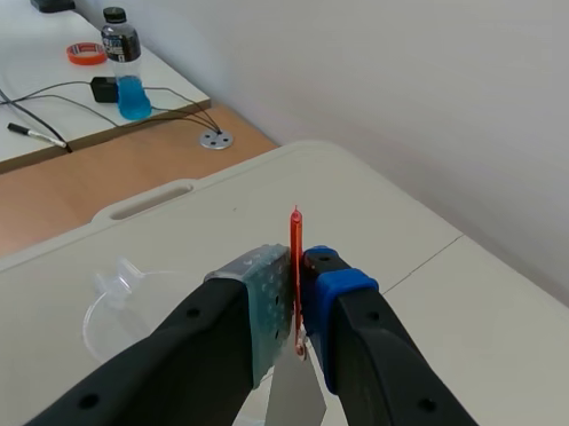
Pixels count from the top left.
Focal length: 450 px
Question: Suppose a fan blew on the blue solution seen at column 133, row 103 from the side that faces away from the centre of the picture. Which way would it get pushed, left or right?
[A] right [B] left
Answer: [A]

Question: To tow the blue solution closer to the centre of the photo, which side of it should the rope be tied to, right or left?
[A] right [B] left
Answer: [A]

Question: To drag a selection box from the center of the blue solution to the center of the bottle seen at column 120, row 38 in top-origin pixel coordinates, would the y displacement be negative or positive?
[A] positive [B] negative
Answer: [B]

